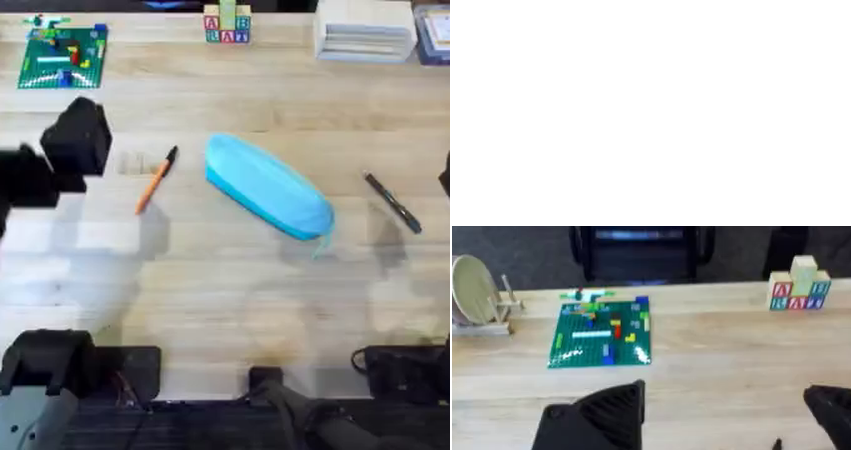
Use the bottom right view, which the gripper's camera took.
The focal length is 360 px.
Can you measure the spot at pixel <509, 332> to the spot at pixel <777, 350>? Give it in mm. Answer in a sentence.
=> The real-world distance between the spot at pixel <509, 332> and the spot at pixel <777, 350> is approximately 447 millimeters.
Depth-wise, the spot at pixel <777, 350> or the spot at pixel <510, 274>: which comes first? Answer in a sentence.
=> Between the spot at pixel <777, 350> and the spot at pixel <510, 274>, the one that comes first in depth is the spot at pixel <777, 350>.
Report the depth value at the spot at pixel <704, 234>. Give it in mm. Answer in a sentence.
=> Along the camera's viewing axis, the spot at pixel <704, 234> is 2639 millimeters out.
Estimate depth: the spot at pixel <719, 411>. Give it in mm. Answer in a sentence.
=> The distance between the lens and the spot at pixel <719, 411> is 490 millimeters.
Figure out whether the spot at pixel <520, 335> or the spot at pixel <634, 277> is nearer the camera. Answer in a sentence.
=> When the spot at pixel <634, 277> and the spot at pixel <520, 335> are compared by distance to the camera, the closer is the spot at pixel <520, 335>.
Please tell me the depth of the spot at pixel <509, 332> as seen from the camera. Give it in mm. Answer in a sentence.
=> The estimated depth of the spot at pixel <509, 332> from the camera is 625 millimeters.
How far is it from the spot at pixel <520, 335> over to the spot at pixel <704, 234>? Give it in mm. Answer in a sentence.
=> The distance separating the spot at pixel <520, 335> and the spot at pixel <704, 234> is roughly 2230 millimeters.
Distance of the spot at pixel <634, 277> relative to the spot at pixel <719, 411>? Give it in mm. Answer in a sentence.
=> The straight-line distance between the spot at pixel <719, 411> and the spot at pixel <634, 277> is 1075 millimeters.
